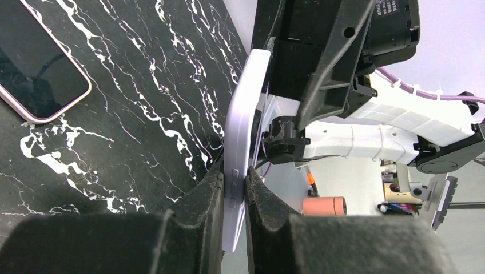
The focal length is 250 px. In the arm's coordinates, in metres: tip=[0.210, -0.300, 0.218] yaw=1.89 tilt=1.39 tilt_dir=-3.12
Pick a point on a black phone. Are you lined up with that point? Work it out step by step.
Black phone: pixel (44, 81)
Spot straight below the gripper: (66, 191)
Offset right in the image ≈ -0.048 m
Offset up in the image ≈ 0.099 m
Image right, in the arm's axes = (cos(yaw), sin(yaw)) = (cos(1.89), sin(1.89)) = (-0.314, 0.949)
Image up, in the arm's axes = (-sin(yaw), cos(yaw)) = (-0.949, -0.314)
Move = offset right · image right + offset up · image up = -0.048 · (-0.314, 0.949) + 0.099 · (-0.949, -0.314) = (-0.079, -0.077) m
Target = tip + move = (0.210, -0.300) + (-0.079, -0.077) = (0.131, -0.377) m
Distance to move = √((-0.079)² + (-0.077)²) = 0.110 m
Lined up (within 0.02 m)? 0.110 ≥ 0.02, so no
